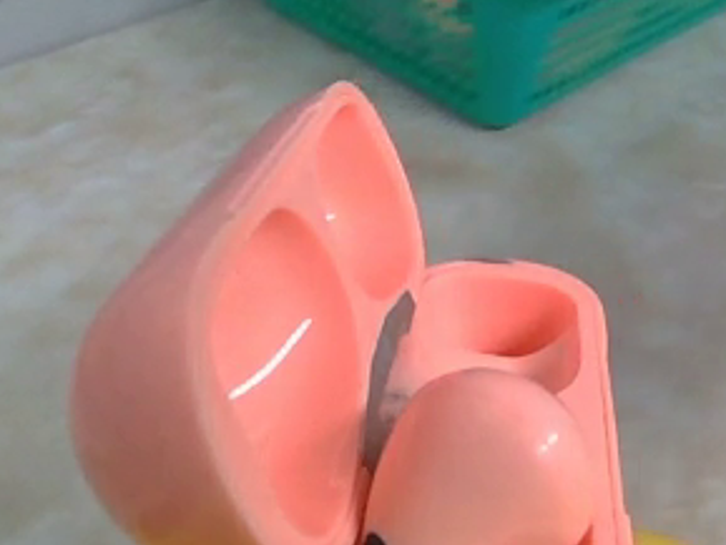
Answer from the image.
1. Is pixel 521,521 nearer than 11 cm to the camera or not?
yep
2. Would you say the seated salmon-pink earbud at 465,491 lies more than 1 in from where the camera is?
yep
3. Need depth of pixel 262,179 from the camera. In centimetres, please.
7.4 cm from the camera.
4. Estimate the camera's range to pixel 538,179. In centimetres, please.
Close to 48.6 cm.
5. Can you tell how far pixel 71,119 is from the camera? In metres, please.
0.513 m from the camera.
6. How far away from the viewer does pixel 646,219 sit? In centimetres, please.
Approximately 46.5 cm.
